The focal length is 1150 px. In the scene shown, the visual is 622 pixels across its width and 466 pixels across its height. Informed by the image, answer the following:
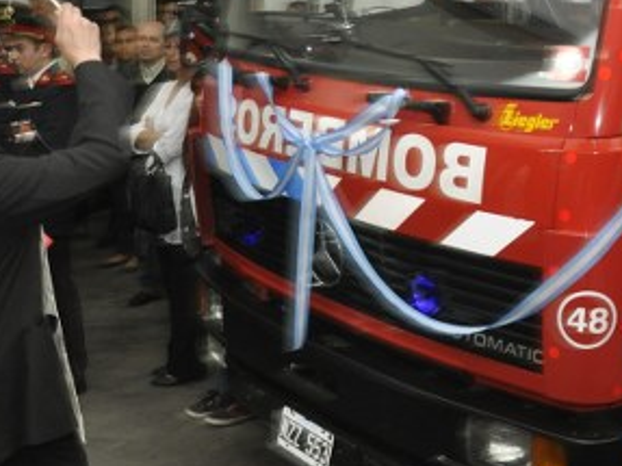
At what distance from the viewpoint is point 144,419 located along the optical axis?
531 cm

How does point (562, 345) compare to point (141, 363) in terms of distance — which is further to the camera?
point (141, 363)

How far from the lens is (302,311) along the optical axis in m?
3.39

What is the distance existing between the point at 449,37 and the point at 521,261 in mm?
705

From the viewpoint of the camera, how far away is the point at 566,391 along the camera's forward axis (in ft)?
9.23

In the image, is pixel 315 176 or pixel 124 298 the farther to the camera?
pixel 124 298

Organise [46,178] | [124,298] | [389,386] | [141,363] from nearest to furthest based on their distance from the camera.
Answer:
1. [46,178]
2. [389,386]
3. [141,363]
4. [124,298]

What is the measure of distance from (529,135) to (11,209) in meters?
1.23

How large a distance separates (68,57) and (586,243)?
1358mm

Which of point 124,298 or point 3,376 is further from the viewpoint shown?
point 124,298

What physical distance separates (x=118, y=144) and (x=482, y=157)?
90 cm

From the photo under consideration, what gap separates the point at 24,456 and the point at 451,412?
1.10m

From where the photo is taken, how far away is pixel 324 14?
369 cm

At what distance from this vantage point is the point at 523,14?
3.01 metres

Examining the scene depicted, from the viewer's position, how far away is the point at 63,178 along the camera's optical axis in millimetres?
2662

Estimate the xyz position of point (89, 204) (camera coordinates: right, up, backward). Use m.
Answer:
(-1.68, 0.22, -8.93)

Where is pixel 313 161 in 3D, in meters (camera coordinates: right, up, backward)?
(0.01, 0.20, -3.30)

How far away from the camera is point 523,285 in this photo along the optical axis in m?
2.86

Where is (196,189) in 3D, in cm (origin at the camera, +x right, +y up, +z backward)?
(-43, 16, -434)

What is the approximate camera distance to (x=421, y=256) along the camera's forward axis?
311 centimetres

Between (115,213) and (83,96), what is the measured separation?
222 inches

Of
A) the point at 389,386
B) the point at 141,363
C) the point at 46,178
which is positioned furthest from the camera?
the point at 141,363

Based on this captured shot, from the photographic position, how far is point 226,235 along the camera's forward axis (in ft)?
13.3
